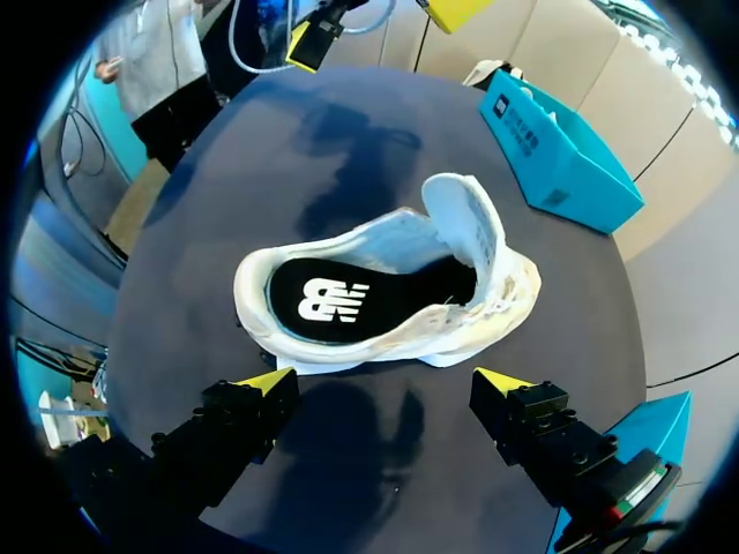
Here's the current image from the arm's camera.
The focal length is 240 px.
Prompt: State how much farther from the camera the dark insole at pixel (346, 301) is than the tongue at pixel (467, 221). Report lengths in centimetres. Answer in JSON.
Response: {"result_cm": 4.0}

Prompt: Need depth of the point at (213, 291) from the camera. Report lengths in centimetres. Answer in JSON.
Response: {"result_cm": 22.1}

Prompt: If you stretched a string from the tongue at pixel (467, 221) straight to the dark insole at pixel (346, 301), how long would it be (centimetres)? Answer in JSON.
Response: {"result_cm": 9.7}

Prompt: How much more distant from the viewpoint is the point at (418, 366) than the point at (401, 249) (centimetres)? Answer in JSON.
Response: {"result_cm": 4.7}

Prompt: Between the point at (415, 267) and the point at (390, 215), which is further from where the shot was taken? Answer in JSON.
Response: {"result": "point at (415, 267)"}

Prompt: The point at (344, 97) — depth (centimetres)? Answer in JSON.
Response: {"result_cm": 41.5}

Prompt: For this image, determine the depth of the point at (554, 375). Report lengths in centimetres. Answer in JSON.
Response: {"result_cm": 24.3}

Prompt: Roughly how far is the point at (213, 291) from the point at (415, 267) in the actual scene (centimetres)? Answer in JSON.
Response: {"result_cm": 21.8}

